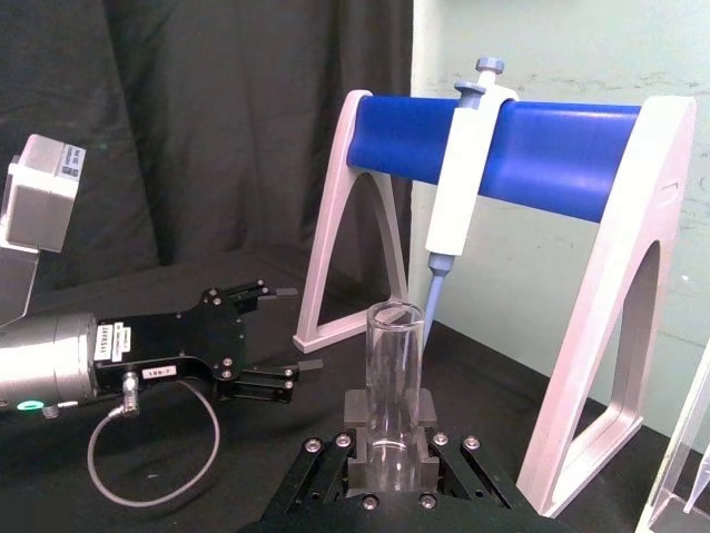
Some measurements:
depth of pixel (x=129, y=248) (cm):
66
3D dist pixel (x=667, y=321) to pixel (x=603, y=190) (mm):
492
